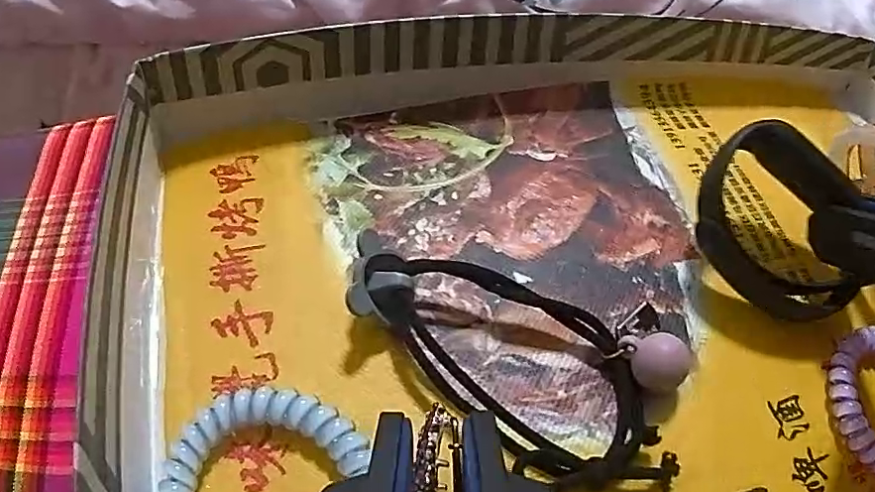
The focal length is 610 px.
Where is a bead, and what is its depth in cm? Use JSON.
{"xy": [659, 362], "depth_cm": 14.5}
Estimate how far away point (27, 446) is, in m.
0.132
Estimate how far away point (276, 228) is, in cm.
17.6
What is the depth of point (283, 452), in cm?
13.7
